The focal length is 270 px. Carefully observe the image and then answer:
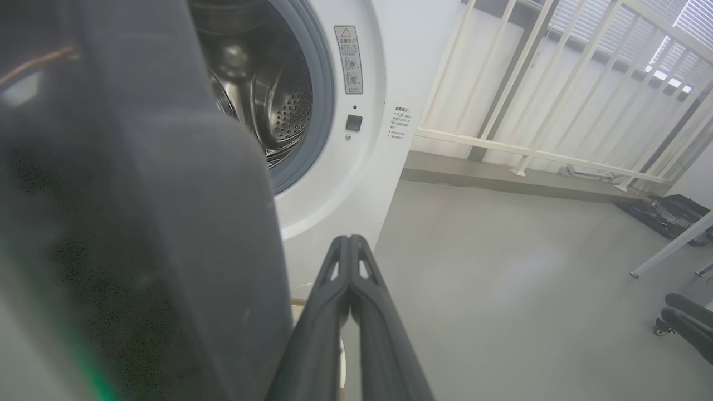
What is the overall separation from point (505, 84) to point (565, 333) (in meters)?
1.024

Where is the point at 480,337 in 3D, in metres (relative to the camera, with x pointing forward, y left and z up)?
(0.648, -0.295, -0.340)

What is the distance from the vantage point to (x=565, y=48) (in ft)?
3.866

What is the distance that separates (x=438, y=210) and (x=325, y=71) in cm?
88.8

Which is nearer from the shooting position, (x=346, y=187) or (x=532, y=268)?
(x=346, y=187)

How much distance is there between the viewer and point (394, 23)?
0.312 meters

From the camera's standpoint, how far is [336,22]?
30.9 cm

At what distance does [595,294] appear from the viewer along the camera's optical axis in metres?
0.884

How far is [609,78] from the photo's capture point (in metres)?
1.311

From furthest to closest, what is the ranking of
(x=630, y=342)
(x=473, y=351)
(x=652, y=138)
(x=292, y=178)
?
(x=652, y=138) → (x=630, y=342) → (x=473, y=351) → (x=292, y=178)

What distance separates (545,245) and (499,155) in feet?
2.020

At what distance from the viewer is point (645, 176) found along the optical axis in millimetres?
1743

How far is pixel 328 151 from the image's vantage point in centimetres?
39.7

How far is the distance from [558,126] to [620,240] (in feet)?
2.038

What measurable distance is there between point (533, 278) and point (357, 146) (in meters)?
0.823

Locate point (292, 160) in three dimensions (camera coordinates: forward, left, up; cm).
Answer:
(39.2, 9.1, 4.9)

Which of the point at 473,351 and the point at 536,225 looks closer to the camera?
the point at 473,351

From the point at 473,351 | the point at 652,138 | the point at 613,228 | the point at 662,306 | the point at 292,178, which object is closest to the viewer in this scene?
the point at 292,178

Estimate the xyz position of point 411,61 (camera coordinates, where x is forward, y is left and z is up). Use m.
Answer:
(0.340, -0.069, 0.165)

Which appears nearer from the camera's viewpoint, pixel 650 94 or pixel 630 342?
pixel 630 342

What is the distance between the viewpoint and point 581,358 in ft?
2.157

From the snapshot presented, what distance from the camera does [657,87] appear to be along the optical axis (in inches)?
55.21

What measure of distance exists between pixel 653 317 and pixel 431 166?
943mm
